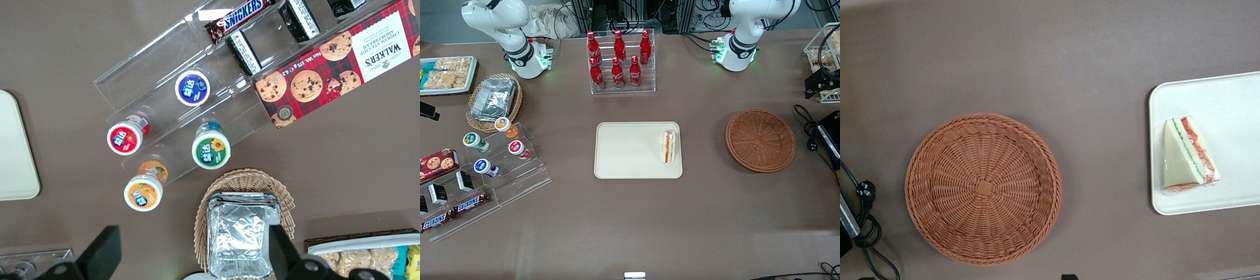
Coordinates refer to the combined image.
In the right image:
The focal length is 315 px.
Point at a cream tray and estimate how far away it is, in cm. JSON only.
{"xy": [1234, 112], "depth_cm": 60.9}
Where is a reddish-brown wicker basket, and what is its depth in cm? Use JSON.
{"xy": [983, 189], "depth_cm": 62.9}
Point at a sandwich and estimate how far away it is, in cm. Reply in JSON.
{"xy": [1190, 154], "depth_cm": 56.5}
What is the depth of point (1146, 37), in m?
0.58
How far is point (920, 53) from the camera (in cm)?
58.9
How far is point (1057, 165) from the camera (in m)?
0.57
